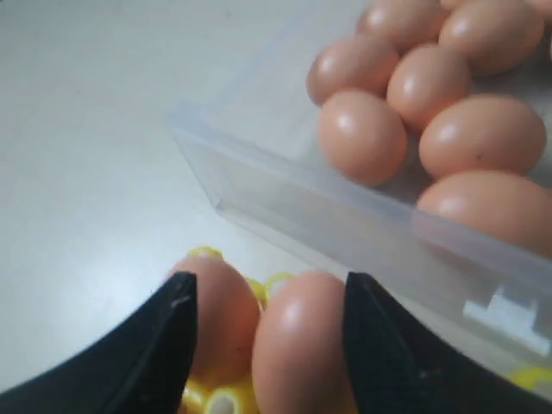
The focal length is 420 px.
Prompt: Would tapping the brown egg at pixel (360, 133) from the right move it closer to the middle of the image?
Response: yes

Prompt: Should an alarm that triggers when the brown egg at pixel (360, 133) is left of the gripper in the camera view stay silent?
Response: yes

